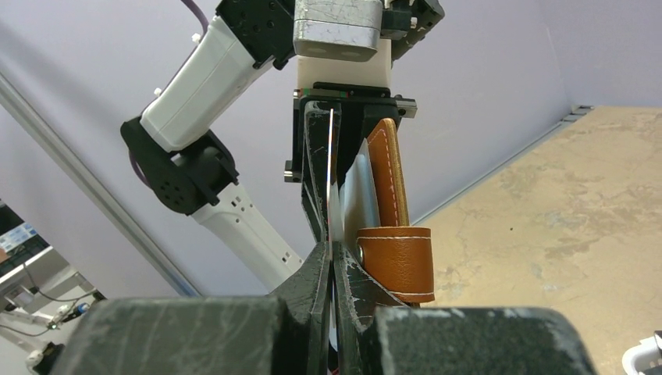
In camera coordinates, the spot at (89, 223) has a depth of 796 millimeters.
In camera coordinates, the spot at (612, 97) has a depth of 752 millimeters.
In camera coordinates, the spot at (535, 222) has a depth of 585 millimeters.
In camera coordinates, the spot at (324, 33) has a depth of 156 millimeters.
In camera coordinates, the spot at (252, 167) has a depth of 734 millimeters.
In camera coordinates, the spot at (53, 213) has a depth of 800 millimeters.
